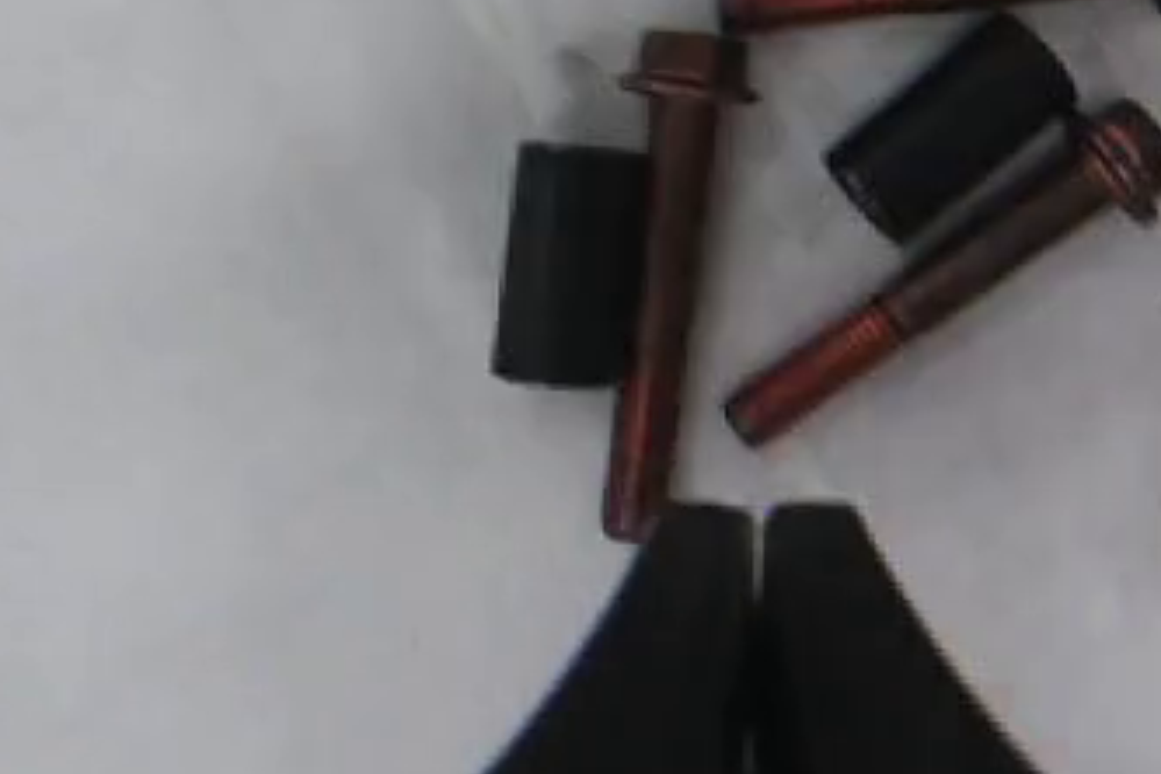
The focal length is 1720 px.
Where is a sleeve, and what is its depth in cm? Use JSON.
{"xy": [563, 266], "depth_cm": 23.4}
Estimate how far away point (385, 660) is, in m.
0.25
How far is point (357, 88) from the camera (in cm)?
24.8
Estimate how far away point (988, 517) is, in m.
0.26
